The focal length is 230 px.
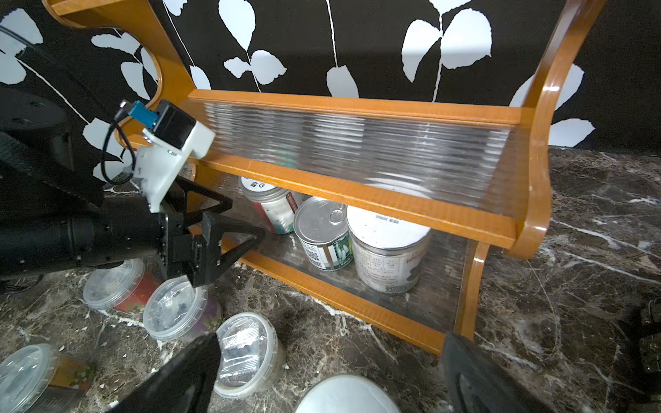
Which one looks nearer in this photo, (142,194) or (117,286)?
(142,194)

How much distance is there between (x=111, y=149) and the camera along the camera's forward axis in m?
0.624

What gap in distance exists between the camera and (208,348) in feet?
0.287

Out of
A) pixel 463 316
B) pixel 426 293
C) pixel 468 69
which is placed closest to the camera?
pixel 463 316

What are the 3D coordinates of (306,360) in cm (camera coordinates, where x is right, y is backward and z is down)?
(-2.4, -26.7, 16.0)

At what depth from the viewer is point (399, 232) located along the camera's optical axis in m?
0.208

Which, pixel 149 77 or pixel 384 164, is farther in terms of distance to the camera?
pixel 149 77

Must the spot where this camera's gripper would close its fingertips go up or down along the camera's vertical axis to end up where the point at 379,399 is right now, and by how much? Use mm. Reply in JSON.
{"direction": "down", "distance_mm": 67}

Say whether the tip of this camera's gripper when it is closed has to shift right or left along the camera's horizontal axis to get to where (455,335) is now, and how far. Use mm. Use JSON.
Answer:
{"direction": "right", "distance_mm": 49}

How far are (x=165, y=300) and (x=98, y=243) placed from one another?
122mm

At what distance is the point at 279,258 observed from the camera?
0.354 meters

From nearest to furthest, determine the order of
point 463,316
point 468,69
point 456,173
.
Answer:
point 456,173 < point 463,316 < point 468,69

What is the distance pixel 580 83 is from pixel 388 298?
412 mm

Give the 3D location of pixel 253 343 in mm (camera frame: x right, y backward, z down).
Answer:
(-73, -230, 122)

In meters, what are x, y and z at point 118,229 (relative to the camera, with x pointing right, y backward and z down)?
(-0.175, -0.194, 0.013)

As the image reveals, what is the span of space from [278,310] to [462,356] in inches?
10.40

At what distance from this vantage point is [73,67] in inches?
21.05

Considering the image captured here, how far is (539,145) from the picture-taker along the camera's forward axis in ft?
0.520

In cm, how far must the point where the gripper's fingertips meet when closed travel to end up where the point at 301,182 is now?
13.7

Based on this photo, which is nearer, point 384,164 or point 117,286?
point 384,164

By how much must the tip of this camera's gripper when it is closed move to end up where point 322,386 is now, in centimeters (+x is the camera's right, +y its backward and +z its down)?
(-0.4, -7.0, 6.5)

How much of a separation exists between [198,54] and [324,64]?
39.6 cm

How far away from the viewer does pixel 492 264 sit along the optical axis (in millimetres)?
291

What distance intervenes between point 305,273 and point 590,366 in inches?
11.82

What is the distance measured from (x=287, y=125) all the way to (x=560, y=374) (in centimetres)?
37.1

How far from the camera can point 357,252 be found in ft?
0.800

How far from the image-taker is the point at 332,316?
291mm
